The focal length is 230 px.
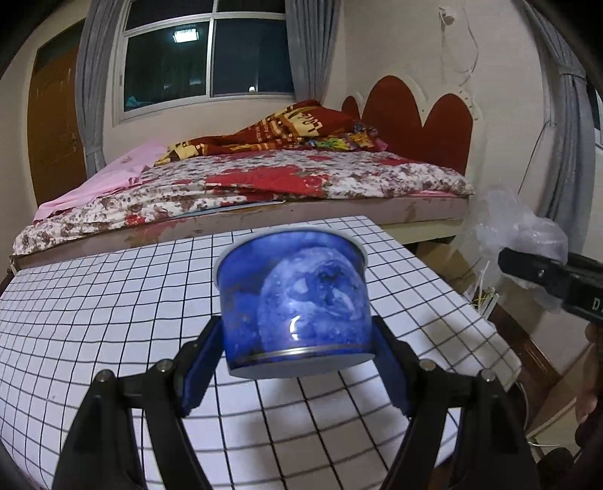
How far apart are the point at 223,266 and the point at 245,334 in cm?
3.4

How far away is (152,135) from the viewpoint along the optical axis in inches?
56.82

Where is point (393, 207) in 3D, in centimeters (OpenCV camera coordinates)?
(32.8, -16.6, 70.7)

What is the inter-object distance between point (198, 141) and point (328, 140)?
0.807 m

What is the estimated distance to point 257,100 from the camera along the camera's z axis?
161.7cm

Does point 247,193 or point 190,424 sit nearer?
point 190,424

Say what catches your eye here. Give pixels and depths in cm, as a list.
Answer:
- blue cup (293, 305): 8.0 cm

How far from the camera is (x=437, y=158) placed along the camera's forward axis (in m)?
0.959

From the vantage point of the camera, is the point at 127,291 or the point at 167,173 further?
the point at 167,173

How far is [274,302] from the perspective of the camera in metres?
0.082

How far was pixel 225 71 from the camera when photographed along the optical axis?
1426mm

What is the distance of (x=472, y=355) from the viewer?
223 mm

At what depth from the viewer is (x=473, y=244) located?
90.2cm

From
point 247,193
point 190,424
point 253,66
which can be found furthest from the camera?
point 253,66

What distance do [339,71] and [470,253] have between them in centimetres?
188.2

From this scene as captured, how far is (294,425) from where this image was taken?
0.180 metres

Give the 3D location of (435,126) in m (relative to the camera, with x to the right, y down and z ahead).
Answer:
(0.745, -0.692, 0.907)

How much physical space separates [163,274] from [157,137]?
68.03 inches
